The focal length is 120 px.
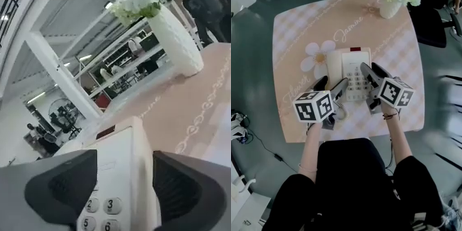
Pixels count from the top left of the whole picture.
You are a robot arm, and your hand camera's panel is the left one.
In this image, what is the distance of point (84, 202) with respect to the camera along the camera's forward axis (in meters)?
0.091

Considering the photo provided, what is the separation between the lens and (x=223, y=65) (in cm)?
18.7

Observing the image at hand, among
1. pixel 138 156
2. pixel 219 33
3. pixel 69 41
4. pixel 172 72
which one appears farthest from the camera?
pixel 69 41

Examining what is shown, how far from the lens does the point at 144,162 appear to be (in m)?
0.119

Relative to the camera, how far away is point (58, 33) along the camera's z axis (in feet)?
8.958

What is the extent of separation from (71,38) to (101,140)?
166.26 inches

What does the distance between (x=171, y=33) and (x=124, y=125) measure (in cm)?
22.4

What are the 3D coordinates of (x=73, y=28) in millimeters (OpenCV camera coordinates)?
(-1283, -2499, 2972)

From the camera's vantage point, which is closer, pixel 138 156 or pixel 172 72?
pixel 138 156

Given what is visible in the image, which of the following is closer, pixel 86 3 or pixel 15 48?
pixel 15 48

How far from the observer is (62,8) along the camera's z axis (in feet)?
6.236

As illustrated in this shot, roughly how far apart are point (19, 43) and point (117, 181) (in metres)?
2.911

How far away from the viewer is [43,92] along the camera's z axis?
499.2cm

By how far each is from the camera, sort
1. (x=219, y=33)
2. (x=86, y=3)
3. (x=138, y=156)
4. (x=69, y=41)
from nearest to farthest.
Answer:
1. (x=138, y=156)
2. (x=219, y=33)
3. (x=86, y=3)
4. (x=69, y=41)

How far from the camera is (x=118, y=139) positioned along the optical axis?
0.143 meters

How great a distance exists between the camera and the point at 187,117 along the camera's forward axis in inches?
6.99

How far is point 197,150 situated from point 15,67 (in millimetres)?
3534

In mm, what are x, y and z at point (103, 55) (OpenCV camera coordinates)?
(-187, -846, 1629)

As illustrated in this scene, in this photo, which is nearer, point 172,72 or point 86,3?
point 172,72

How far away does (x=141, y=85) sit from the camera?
208.6cm

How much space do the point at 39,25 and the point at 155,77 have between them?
7.426ft

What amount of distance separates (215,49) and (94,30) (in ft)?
6.358

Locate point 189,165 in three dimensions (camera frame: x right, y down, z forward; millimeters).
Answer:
(43, 31, 66)
